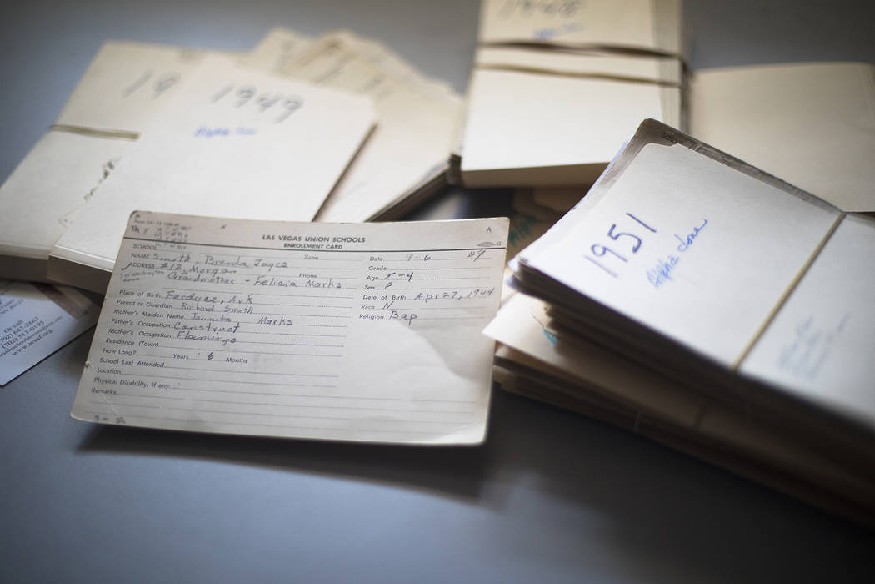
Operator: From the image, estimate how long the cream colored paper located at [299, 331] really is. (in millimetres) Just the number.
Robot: 149
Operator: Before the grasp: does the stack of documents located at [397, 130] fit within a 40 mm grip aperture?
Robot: no
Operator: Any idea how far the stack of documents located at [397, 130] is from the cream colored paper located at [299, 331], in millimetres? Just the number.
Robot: 131
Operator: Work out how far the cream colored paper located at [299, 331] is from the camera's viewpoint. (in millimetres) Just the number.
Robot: 317
